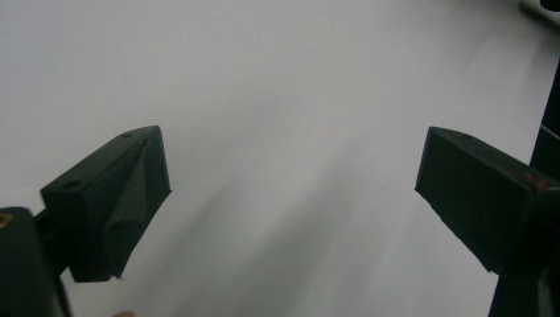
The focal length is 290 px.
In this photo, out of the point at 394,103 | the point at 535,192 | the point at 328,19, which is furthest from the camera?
the point at 328,19

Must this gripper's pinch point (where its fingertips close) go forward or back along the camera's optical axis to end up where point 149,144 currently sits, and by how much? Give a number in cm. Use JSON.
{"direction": "back", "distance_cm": 2.4}

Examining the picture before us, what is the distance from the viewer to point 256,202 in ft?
0.42

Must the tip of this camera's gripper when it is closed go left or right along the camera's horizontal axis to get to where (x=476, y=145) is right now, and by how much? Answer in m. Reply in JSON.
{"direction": "right", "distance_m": 0.050}

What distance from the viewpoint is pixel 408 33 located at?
0.722 ft

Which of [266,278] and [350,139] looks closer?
[266,278]

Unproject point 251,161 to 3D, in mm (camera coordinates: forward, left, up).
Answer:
(136, 14, -1)

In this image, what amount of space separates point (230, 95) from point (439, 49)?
173 millimetres

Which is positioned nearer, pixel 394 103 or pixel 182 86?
pixel 182 86

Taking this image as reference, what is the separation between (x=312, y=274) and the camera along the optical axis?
119 millimetres

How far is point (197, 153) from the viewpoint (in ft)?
0.43

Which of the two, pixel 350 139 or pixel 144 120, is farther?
pixel 350 139

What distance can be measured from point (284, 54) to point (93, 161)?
0.436 feet

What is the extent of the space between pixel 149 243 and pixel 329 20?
0.18 meters

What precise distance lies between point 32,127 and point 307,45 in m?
0.15

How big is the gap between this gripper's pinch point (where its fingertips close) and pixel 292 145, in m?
0.04

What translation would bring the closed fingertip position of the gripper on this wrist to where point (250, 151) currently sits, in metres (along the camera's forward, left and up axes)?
(0.031, 0.019, -0.001)

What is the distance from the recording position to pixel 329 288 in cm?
11.8

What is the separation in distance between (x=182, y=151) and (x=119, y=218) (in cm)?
6.6

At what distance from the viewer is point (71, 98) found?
12.8 cm

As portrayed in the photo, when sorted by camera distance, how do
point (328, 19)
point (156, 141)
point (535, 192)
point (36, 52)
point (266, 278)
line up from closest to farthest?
point (535, 192), point (156, 141), point (266, 278), point (36, 52), point (328, 19)

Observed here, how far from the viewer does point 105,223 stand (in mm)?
63

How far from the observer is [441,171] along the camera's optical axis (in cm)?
8.5

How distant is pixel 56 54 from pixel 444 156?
17.2 cm

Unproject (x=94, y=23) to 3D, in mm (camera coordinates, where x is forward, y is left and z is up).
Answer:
(151, 98, 72)

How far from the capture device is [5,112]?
0.12 m

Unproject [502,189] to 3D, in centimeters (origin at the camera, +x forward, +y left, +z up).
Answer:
(6.5, -5.0, -0.7)
